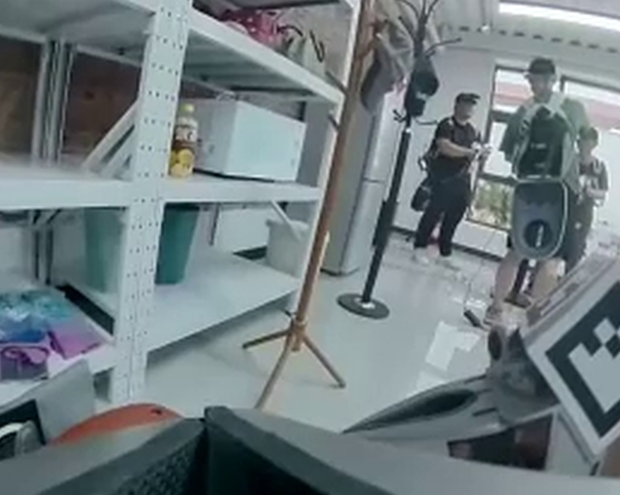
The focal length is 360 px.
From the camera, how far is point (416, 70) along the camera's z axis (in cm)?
172.3

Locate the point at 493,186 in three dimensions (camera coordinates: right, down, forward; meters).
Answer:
(2.602, -0.833, 5.107)

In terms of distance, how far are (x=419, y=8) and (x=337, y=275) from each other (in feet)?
9.58

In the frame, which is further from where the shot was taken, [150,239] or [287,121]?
[287,121]

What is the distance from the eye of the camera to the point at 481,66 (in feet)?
15.10

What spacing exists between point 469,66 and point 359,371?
4.75 m

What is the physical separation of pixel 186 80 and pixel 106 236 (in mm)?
880

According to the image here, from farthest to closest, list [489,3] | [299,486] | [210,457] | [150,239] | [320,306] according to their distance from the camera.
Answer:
1. [489,3]
2. [320,306]
3. [150,239]
4. [210,457]
5. [299,486]

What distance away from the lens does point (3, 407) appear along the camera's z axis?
0.28 m

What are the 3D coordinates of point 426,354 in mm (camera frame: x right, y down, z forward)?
(553, 490, 1705)

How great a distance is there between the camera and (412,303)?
2.36 metres

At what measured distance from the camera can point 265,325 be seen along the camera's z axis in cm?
157.3

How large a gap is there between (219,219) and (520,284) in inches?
103.96

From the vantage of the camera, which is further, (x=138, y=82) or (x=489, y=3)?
(x=489, y=3)

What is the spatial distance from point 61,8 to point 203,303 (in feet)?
3.25

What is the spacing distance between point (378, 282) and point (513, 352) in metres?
2.51

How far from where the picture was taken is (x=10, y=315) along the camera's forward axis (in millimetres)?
616

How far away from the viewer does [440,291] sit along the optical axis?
2.81 m

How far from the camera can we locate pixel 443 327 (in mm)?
2085

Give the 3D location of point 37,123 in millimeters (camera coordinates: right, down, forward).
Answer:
(-849, -412, 902)

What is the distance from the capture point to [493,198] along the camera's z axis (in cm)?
511.8

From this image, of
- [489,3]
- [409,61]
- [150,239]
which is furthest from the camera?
[489,3]
